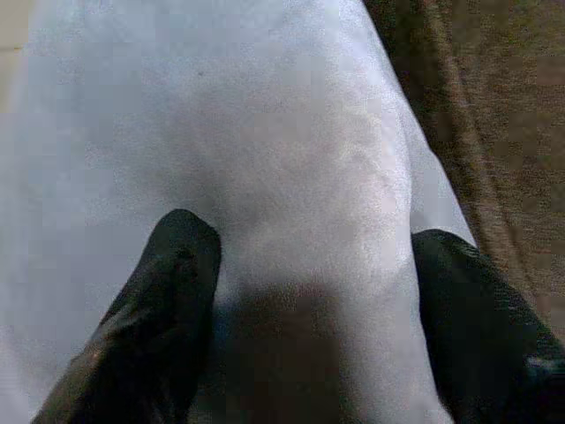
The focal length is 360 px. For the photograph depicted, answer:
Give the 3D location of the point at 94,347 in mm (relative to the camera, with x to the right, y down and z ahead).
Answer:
(-31, 23, 57)

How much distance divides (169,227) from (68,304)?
0.045 metres

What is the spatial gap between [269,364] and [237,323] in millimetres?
11

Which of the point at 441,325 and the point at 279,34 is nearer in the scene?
the point at 441,325

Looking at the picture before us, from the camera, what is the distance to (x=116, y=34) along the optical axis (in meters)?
0.111

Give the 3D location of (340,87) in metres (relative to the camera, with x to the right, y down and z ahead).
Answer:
(0.013, -0.029, 0.084)

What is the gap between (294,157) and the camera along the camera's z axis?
8.1 cm

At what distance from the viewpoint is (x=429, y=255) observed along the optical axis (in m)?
0.077

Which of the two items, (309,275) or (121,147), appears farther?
(121,147)

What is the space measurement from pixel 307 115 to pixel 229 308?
0.048 meters

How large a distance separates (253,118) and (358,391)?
0.064 meters

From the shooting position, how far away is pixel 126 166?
0.348 ft

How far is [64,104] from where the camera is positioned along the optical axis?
0.116 metres

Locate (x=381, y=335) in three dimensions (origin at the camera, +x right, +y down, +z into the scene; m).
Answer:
(0.018, 0.024, 0.067)

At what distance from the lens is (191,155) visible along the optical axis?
0.097m

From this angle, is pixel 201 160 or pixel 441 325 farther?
pixel 201 160

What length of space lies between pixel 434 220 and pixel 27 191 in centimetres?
12.4

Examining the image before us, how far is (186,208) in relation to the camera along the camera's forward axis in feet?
0.322

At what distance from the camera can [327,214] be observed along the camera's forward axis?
0.244 ft

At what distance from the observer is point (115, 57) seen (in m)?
0.111
